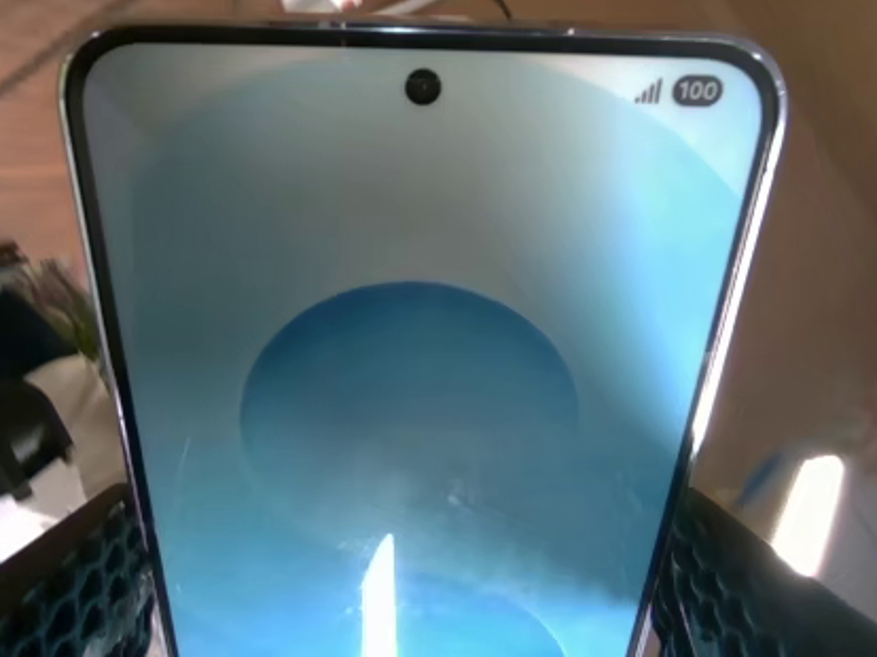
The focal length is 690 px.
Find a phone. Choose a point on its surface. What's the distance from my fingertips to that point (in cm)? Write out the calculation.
Where the fingertips would meet: pixel (399, 520), depth ≈ 9.5 cm
Phone: pixel (420, 219), depth ≈ 7.2 cm
Forward = object depth - fingertip depth = 7.2 - 9.5 = -2.3 cm
Right of the fingertips ≈ 0.2 cm
Down from the fingertips ≈ -4.0 cm
Straight-line distance = sqrt(forward^2 + right^2 + down^2) = sqrt((-2.3)^2 + 0.2^2 + (-4.0)^2) = 4.6 cm
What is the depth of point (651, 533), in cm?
9.0
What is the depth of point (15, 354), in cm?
57.5
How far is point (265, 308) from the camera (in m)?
0.076
